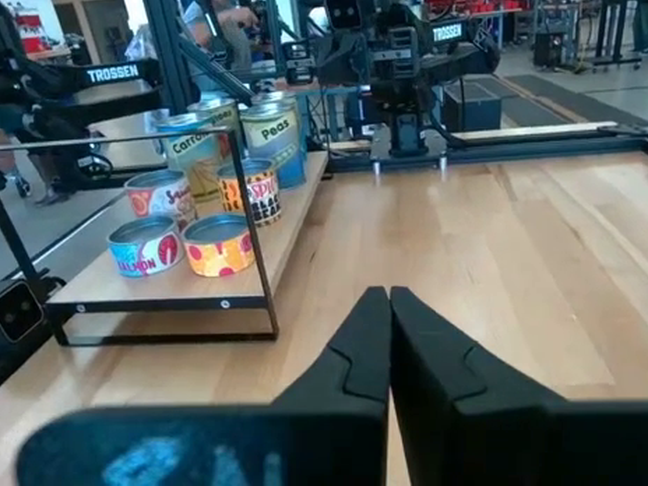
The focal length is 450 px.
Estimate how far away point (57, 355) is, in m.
0.394
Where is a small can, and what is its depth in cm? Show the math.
Position in the image: (145, 240)
Opposite edges: (115, 256), (179, 235)
Size in the image = sqrt((179 - 115)**2 + (256 - 235)**2) = 67 px
Actual size ~ 5.8 cm
Depth = focal length * actual size / size in the image = 450 * 5.8 / 67 = 39.0 cm
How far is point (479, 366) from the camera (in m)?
0.067
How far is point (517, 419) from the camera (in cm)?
5.0
